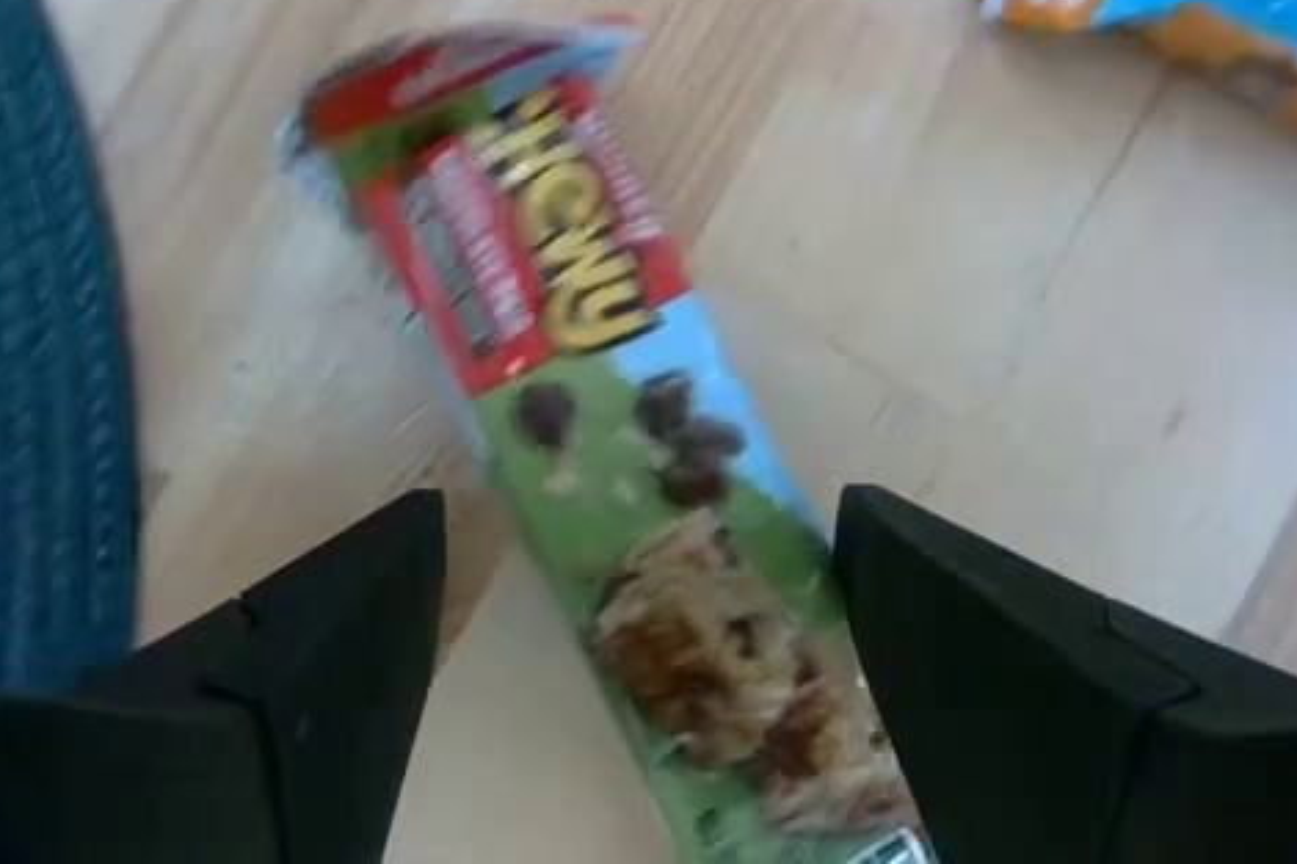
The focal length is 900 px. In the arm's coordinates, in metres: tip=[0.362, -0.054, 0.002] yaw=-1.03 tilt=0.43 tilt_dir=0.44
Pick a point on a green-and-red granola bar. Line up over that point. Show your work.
Green-and-red granola bar: at (602, 409)
Spot straight below the gripper: (649, 532)
Offset right in the picture: about -0.007 m
Offset up in the picture: about 0.014 m
Picture right, in the arm's axes = (cos(yaw), sin(yaw)) = (cos(-1.03), sin(-1.03)) = (0.515, -0.857)
Picture up, in the arm's axes = (-sin(yaw), cos(yaw)) = (0.857, 0.515)
Move = offset right * picture right + offset up * picture up = -0.007 * (0.515, -0.857) + 0.014 * (0.857, 0.515) = (0.008, 0.013) m
Goal = tip + move = (0.362, -0.054) + (0.008, 0.013) = (0.370, -0.041) m
Length of the move = sqrt(0.008^2 + 0.013^2) = 0.015 m
Lined up before the move (within 0.02 m)? 0.015 < 0.02, so yes
